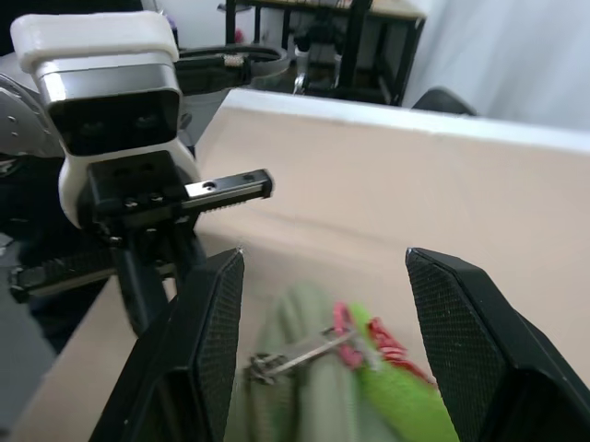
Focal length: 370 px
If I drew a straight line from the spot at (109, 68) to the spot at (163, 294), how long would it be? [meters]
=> 0.089
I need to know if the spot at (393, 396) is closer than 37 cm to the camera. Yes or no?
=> yes
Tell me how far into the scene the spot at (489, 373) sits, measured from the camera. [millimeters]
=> 63
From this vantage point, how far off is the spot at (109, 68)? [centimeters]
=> 11.6
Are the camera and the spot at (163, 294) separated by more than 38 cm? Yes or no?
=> no
